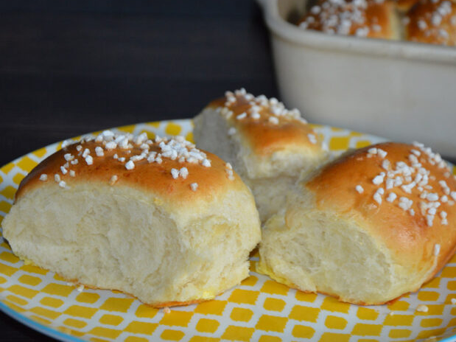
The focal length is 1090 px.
The estimate for the length of the golden-brown bread roll at column 137, row 220 is 3.5 in.
In this image, the depth of the golden-brown bread roll at column 137, row 220 is roughly 15.6 in.
